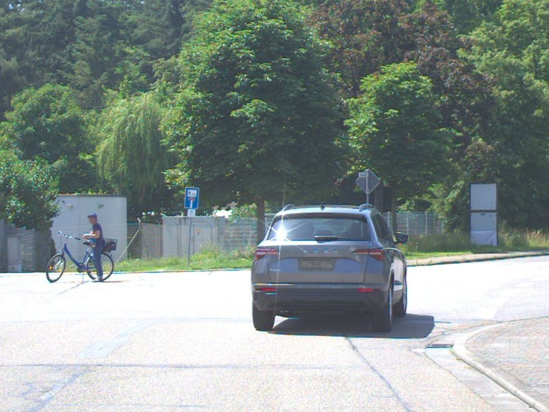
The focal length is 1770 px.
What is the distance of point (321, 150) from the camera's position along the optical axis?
60832 millimetres

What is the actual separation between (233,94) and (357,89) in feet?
44.7

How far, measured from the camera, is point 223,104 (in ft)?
198

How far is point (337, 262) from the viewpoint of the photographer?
71.0 ft

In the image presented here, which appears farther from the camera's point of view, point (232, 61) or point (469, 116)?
point (469, 116)

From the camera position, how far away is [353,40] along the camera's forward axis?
235ft

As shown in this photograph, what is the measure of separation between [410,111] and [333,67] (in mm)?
4739

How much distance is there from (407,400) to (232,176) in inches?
1868

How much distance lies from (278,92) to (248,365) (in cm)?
4284

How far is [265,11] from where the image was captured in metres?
61.0

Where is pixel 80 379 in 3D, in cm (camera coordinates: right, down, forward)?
(-177, 157, 1612)

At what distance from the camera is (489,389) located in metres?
15.6

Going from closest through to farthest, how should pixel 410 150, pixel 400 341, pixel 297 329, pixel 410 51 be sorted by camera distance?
1. pixel 400 341
2. pixel 297 329
3. pixel 410 150
4. pixel 410 51

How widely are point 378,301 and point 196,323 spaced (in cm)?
316

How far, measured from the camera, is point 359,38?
7147cm

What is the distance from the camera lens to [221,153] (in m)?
61.2

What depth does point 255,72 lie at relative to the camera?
2362 inches

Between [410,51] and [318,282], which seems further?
[410,51]

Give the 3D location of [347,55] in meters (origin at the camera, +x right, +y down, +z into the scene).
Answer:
(2.89, -5.93, 70.48)

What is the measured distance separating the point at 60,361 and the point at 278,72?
42698 mm

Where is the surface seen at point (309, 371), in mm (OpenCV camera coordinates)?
(332, 1583, 17033)

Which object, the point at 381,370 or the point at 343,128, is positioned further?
the point at 343,128

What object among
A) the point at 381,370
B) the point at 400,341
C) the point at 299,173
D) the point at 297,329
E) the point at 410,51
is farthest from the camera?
the point at 410,51
